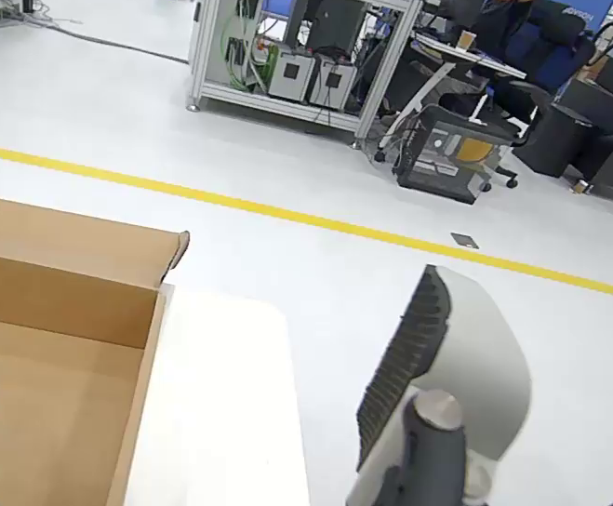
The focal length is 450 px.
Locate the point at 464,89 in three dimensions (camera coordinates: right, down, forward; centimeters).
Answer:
(94.6, -102.1, 311.1)

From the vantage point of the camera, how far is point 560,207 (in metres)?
3.54

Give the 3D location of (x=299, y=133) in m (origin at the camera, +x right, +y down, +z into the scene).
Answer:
(-0.095, -0.801, 3.115)

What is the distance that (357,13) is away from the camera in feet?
11.31

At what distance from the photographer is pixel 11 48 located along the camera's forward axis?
290.2 cm

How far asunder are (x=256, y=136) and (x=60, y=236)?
96.40 inches

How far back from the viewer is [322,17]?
3.28 metres

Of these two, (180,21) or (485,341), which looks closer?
(485,341)

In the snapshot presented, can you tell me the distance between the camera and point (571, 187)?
160.93 inches

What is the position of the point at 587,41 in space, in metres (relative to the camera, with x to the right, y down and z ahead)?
(1.747, -1.337, 3.234)

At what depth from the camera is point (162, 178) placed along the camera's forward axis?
6.860ft

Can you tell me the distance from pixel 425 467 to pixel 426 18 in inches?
134.01

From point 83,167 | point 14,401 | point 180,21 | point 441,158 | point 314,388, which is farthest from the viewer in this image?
point 180,21

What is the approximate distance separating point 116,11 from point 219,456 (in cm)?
515.4

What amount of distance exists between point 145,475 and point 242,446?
0.08 meters

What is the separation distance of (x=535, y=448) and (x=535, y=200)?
7.772 feet

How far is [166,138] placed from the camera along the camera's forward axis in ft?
8.04

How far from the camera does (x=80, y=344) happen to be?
356 mm

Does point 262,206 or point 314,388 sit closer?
point 314,388

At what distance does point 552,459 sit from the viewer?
1491 millimetres

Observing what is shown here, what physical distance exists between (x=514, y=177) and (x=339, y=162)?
1431 millimetres

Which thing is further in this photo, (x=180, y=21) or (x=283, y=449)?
(x=180, y=21)

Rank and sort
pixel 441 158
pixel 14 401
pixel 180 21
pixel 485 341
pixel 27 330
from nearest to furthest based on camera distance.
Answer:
pixel 485 341 < pixel 14 401 < pixel 27 330 < pixel 441 158 < pixel 180 21
